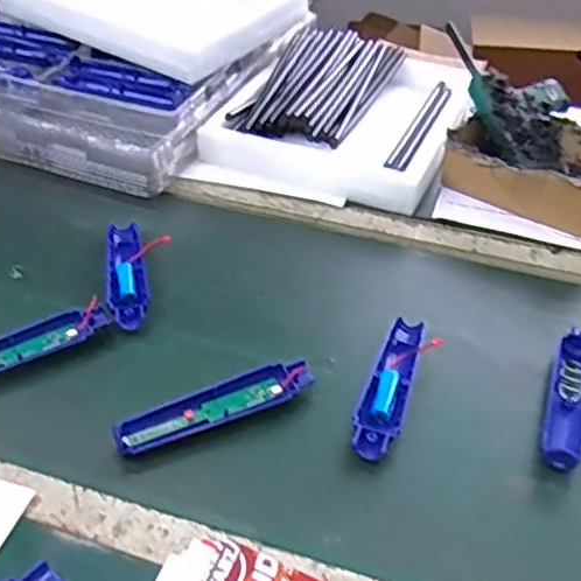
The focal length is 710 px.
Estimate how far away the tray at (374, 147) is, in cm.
99.5
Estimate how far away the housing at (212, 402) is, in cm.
59.8
